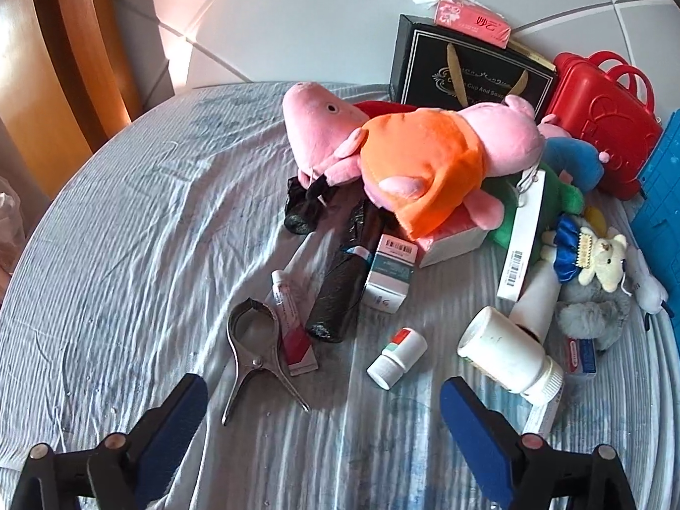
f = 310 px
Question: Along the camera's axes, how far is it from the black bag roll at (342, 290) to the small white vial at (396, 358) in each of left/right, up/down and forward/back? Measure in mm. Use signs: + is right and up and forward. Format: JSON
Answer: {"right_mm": 43, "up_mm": -55, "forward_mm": -22}

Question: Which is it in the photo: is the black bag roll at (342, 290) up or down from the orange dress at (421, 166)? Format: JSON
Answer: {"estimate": "down"}

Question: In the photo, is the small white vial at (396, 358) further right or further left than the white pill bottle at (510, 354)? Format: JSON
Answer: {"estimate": "left"}

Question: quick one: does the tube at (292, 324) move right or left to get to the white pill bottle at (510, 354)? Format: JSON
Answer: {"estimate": "right"}

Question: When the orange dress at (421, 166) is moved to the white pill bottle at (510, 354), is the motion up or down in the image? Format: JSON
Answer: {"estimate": "down"}

